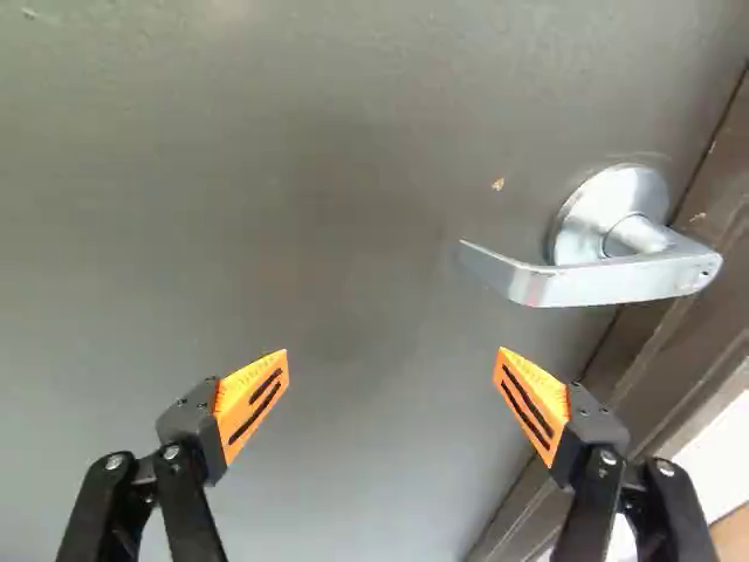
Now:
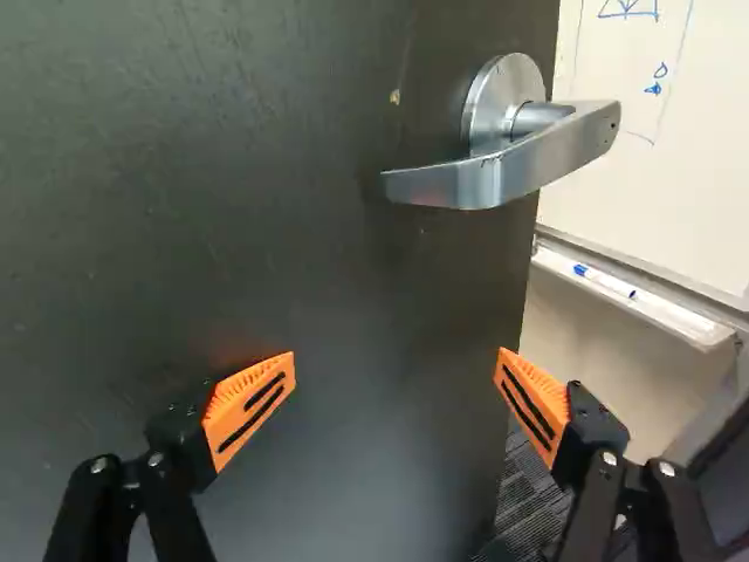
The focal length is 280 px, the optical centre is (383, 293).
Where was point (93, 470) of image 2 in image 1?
on the gripper
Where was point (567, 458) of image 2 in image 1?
on the gripper
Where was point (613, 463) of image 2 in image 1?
on the gripper
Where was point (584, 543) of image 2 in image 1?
on the gripper
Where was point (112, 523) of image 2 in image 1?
on the gripper
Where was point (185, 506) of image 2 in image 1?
on the gripper
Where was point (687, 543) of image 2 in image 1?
on the gripper
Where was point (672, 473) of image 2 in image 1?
on the gripper
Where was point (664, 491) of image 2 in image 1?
on the gripper
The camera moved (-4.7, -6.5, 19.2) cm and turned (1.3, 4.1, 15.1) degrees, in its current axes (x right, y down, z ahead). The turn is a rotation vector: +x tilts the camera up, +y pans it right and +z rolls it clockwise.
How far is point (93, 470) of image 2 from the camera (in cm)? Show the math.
Match in image 1: it moves with the camera, so can't triangulate
Depth ≈ 9.5 cm
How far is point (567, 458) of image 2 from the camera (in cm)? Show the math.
Match in image 1: it moves with the camera, so can't triangulate
Depth ≈ 11.4 cm
